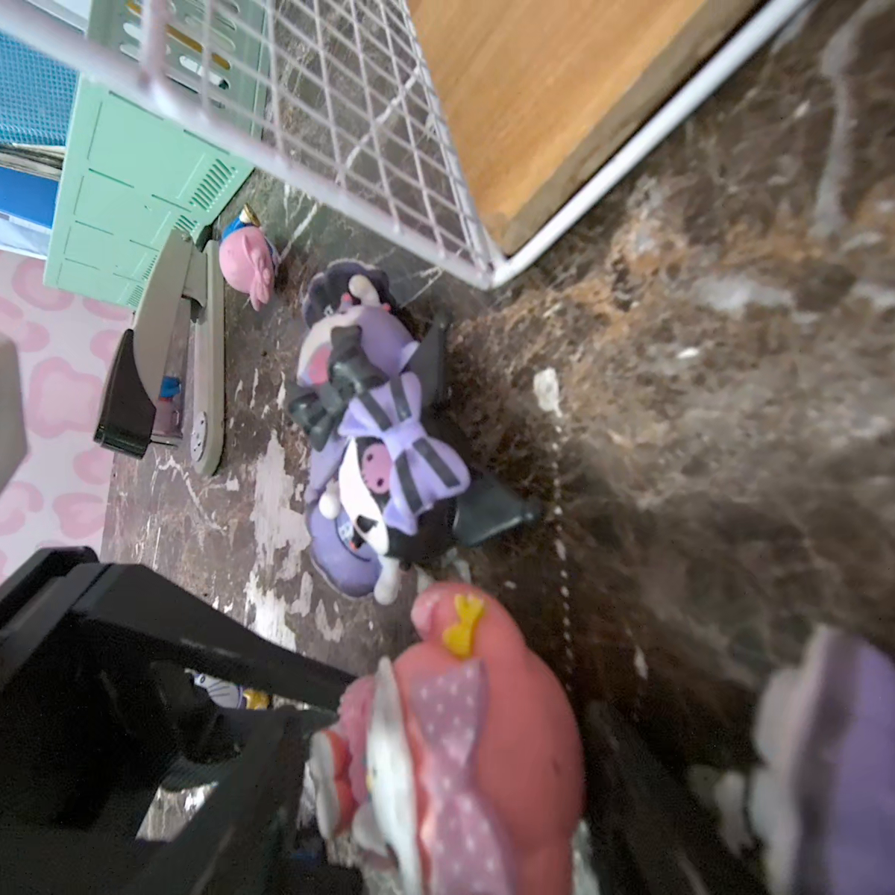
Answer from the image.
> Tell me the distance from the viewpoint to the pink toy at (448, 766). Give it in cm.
7.7 centimeters
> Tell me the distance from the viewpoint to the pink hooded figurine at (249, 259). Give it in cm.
23.3 centimeters
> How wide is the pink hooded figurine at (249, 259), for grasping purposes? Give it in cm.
2.8 centimeters
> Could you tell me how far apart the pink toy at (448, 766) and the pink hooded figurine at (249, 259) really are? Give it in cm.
22.1 centimeters
